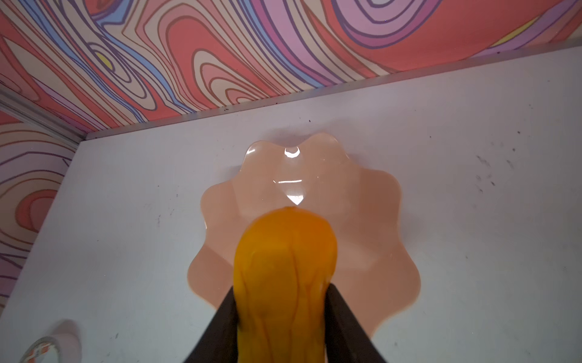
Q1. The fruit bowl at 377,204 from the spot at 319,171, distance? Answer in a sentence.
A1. From the fruit bowl at 377,204 to the spot at 319,171 it is 8.5 cm.

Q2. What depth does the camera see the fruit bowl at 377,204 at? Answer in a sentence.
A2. The scene depth at the fruit bowl at 377,204 is 23.8 cm.

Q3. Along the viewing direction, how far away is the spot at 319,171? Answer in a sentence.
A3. The distance from the camera to the spot at 319,171 is 28.6 cm.

